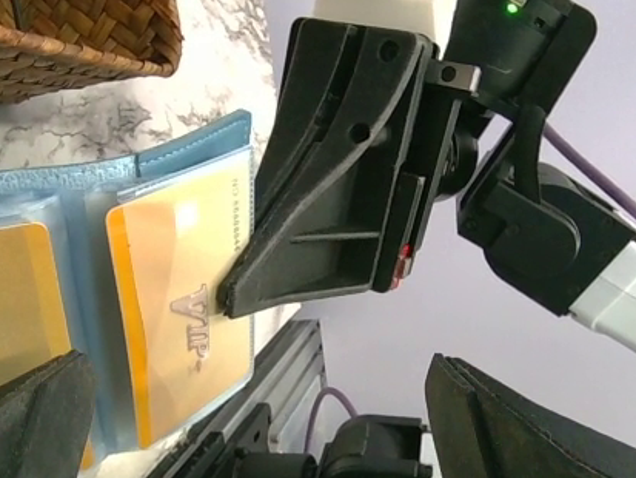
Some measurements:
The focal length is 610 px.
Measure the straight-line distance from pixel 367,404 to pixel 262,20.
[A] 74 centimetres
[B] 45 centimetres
B
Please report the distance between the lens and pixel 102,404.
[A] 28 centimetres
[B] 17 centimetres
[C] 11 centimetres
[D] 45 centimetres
B
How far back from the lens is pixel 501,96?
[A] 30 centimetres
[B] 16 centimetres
A
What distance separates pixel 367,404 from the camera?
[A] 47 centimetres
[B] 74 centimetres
B
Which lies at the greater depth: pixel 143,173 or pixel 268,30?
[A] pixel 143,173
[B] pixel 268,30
B
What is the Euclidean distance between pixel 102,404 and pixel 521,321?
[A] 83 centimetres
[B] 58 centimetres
B
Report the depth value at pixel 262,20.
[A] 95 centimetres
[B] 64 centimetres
B
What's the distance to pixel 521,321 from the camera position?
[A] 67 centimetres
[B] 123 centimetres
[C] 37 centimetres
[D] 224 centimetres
A
